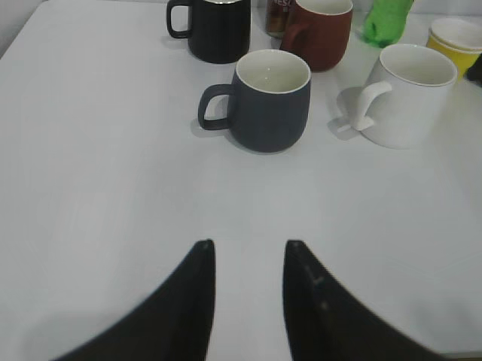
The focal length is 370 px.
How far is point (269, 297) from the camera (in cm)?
29.6
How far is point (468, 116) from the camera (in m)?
0.48
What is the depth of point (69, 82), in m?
0.47
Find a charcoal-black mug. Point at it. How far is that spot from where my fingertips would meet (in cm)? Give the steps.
Where the fingertips would meet: at (249, 277), depth ≈ 12.0 cm
Charcoal-black mug: at (268, 98), depth ≈ 35.2 cm
Forward = object depth - fingertip depth = 35.2 - 12.0 = 23.2 cm
Right of the fingertips ≈ 2.3 cm
Down from the fingertips ≈ -10.1 cm
Distance = √(forward² + right² + down²) = √(23.2² + 2.3² + (-10.1)²) = 25.4 cm
